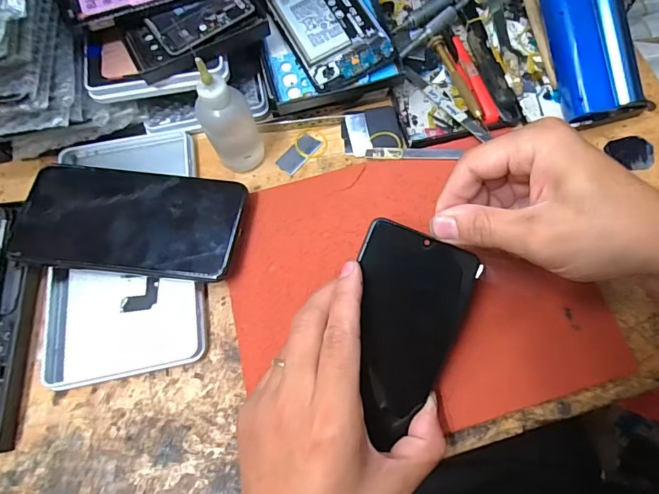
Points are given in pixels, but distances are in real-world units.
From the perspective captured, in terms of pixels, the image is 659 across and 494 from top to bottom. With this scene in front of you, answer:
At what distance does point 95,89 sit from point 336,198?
189 millimetres

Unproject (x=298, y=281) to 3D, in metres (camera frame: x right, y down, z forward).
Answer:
(-0.021, 0.024, 0.328)

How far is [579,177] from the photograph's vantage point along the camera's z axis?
204 mm

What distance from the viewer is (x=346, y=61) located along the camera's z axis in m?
0.332

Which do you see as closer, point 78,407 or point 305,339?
point 305,339

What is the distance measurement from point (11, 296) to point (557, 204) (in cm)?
35.9

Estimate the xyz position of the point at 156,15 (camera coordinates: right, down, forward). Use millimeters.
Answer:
(-123, -168, 322)

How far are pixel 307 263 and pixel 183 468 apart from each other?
0.489 ft

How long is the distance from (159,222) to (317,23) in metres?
0.193

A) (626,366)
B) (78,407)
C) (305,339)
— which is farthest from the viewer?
(78,407)

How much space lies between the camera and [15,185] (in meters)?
0.375

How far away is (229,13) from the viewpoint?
31.9 cm

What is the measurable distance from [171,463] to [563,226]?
27.4 cm

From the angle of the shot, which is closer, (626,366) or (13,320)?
(626,366)

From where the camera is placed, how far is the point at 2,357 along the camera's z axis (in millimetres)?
319

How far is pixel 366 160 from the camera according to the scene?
35.2 cm

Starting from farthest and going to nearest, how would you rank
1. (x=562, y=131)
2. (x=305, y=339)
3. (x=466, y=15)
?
(x=466, y=15)
(x=305, y=339)
(x=562, y=131)

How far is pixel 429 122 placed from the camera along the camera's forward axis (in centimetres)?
35.9

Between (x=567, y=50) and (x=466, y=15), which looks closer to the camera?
(x=567, y=50)

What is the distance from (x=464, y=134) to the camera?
1.130 feet

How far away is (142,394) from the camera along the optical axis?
1.037 ft

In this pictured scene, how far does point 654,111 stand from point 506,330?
239 mm

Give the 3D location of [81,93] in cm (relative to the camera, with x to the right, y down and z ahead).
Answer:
(-17.6, -11.2, 33.0)
